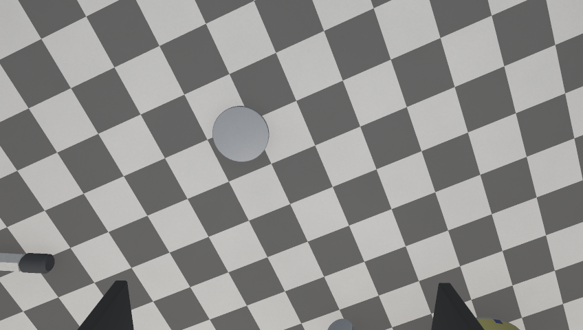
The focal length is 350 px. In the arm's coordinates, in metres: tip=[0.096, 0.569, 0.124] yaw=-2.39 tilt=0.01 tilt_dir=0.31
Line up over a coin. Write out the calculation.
Coin: pixel (240, 133)
Going straight down, the gripper lands at: (285, 225)
Error right in the image: about -0.018 m
Error up in the image: about 0.040 m
Image right, in the arm's axes = (cos(yaw), sin(yaw)) = (cos(-2.39), sin(-2.39)) = (-0.731, -0.683)
Image up, in the arm's axes = (-sin(yaw), cos(yaw)) = (0.683, -0.731)
Move = error right * image right + error up * image up = -0.018 * (-0.731, -0.683) + 0.040 * (0.683, -0.731) = (0.040, -0.017) m
New position = tip + move = (0.096, 0.569) + (0.040, -0.017) = (0.136, 0.552) m
Length of the move = sqrt(0.040^2 + (-0.017)^2) = 0.043 m
Lined up already (within 0.02 m)? 0.043 >= 0.02, so no
